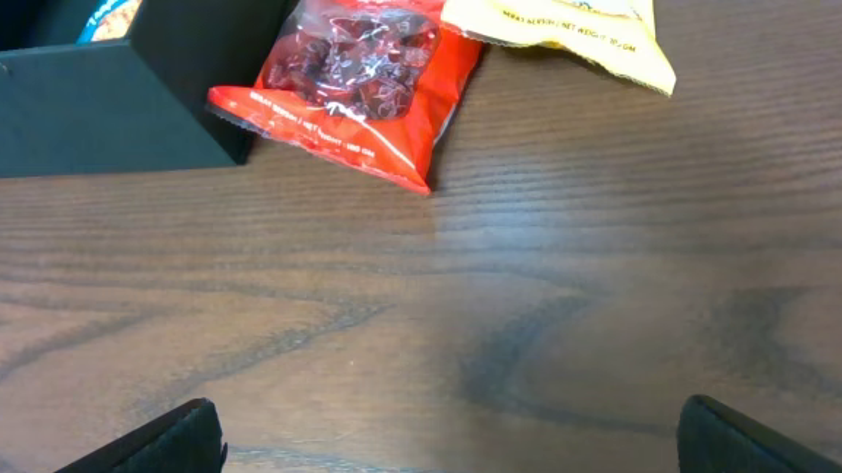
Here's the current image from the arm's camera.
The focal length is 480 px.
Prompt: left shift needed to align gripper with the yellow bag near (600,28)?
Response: No.

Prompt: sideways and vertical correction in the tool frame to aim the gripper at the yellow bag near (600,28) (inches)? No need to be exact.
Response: 3 in right / 3 in up.

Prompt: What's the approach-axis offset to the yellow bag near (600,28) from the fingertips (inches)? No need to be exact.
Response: 6 in.

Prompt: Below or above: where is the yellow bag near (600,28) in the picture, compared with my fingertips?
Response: Above.

